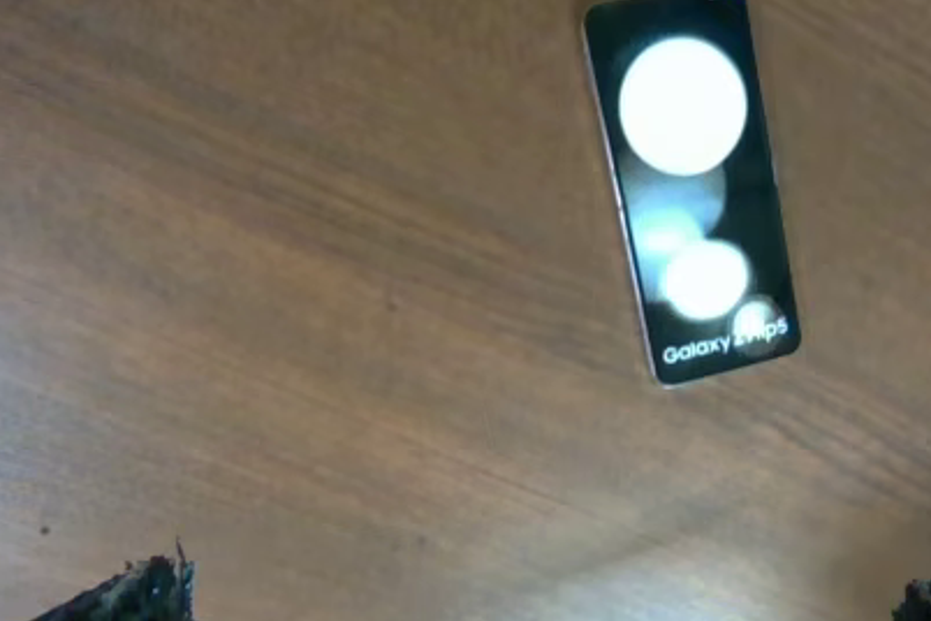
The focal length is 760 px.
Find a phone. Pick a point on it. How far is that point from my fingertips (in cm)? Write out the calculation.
Where the fingertips would meet: at (549, 615), depth ≈ 9.5 cm
Phone: at (672, 54), depth ≈ 31.6 cm
Forward = object depth − fingertip depth = 31.6 − 9.5 = 22.1 cm
Right of the fingertips ≈ 5.0 cm
Down from the fingertips ≈ -15.8 cm
Total distance = √(forward² + right² + down²) = √(22.1² + 5.0² + (-15.8)²) = 27.6 cm
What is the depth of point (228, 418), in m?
0.318
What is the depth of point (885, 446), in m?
0.370
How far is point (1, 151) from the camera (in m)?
0.289
